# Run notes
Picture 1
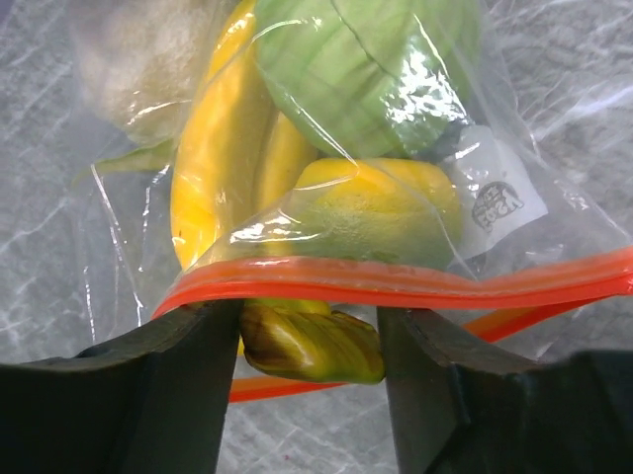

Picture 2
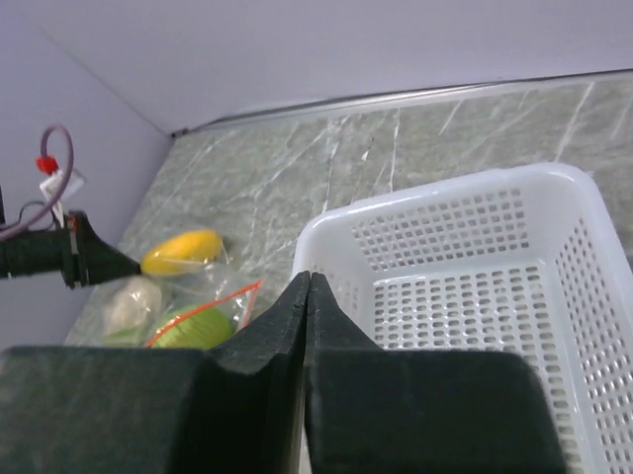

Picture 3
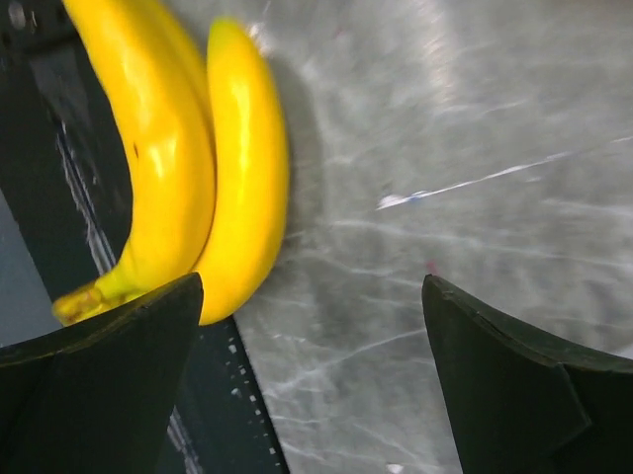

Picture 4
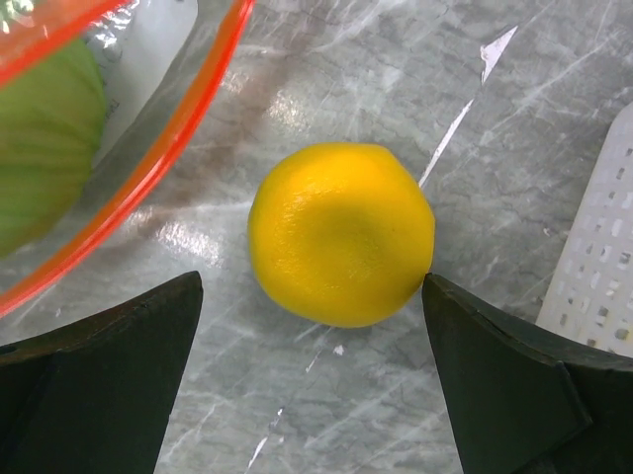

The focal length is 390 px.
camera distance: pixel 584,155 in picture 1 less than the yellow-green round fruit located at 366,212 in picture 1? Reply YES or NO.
NO

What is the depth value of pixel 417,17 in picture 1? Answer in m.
Close to 0.153 meters.

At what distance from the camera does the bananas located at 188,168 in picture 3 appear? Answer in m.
Depth: 0.185 meters.

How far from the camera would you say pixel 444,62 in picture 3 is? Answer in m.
It's 0.204 meters away.

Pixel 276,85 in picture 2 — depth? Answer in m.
About 0.679 meters from the camera.

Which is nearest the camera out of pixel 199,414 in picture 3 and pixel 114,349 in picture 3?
Pixel 114,349 in picture 3 is nearer.

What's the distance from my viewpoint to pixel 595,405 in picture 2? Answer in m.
It's roughly 0.289 meters from the lens.

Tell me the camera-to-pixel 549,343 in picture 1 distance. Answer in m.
Its depth is about 0.180 meters.

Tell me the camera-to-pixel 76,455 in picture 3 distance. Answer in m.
I'd say 0.078 meters.

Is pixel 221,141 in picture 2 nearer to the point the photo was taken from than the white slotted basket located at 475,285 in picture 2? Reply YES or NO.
NO

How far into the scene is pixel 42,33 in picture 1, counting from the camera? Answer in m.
Approximately 0.338 meters.

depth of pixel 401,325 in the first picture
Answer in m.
Looks like 0.103 meters.

